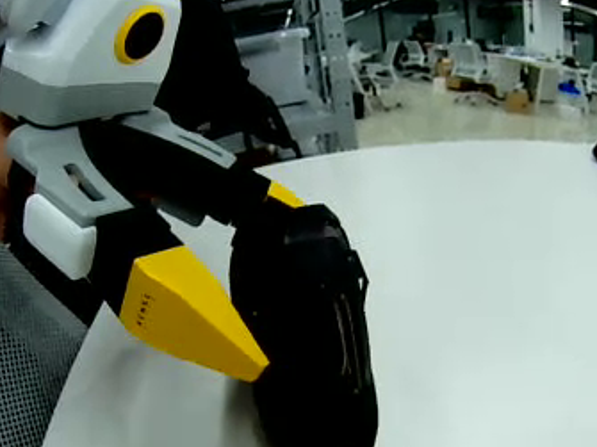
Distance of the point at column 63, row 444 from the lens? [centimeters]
15.5

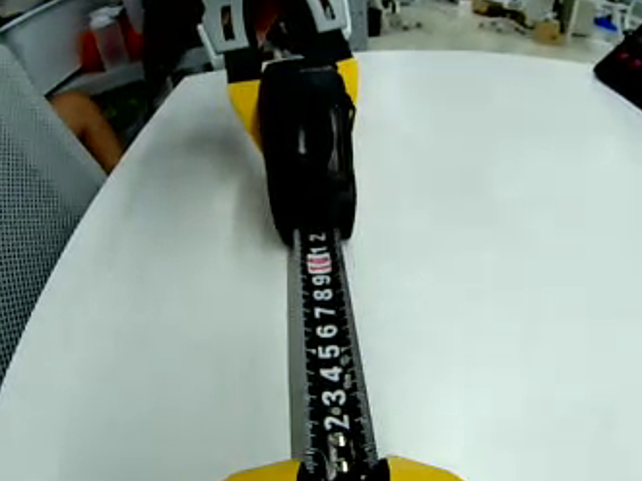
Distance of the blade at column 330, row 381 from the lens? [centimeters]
13.8

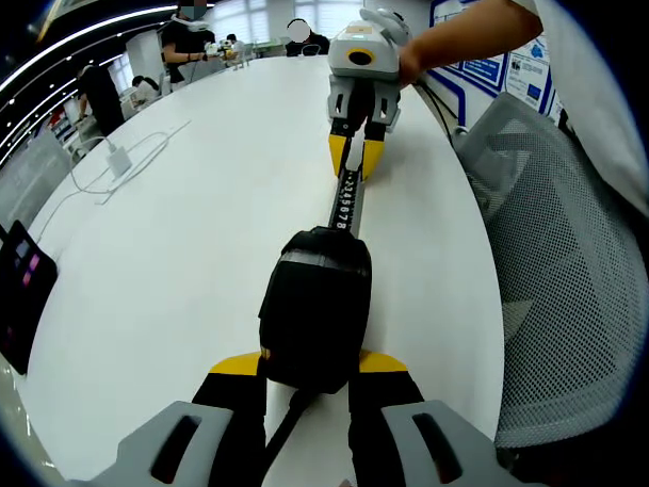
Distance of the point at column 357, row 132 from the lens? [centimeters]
34.7

